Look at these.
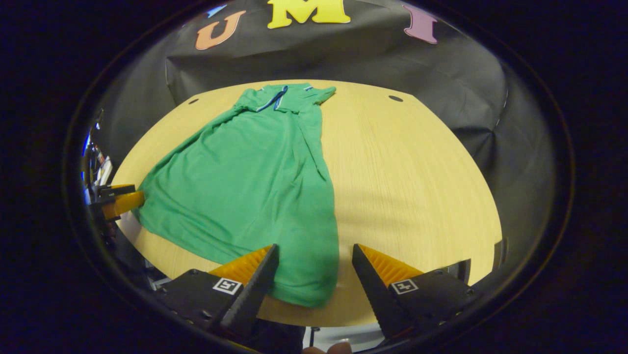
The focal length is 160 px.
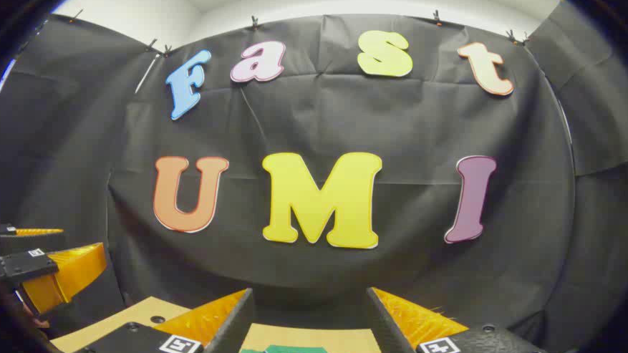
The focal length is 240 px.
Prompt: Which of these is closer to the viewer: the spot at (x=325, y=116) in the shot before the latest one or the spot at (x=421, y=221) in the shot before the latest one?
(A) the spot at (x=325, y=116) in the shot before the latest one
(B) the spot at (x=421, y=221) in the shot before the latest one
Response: (B)

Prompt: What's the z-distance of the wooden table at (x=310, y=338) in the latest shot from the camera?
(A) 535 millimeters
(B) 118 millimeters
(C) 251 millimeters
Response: (A)

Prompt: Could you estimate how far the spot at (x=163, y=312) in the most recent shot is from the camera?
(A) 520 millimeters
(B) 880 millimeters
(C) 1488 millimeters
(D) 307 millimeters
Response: (A)

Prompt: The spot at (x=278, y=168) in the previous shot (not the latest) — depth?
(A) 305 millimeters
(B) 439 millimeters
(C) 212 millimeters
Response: (C)

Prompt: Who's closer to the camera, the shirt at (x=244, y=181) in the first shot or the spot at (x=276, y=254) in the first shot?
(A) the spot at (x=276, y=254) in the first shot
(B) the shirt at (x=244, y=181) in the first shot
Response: (A)

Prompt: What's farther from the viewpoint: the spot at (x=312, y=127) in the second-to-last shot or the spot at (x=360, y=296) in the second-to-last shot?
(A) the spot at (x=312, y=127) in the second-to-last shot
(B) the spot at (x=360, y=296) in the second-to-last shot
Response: (A)

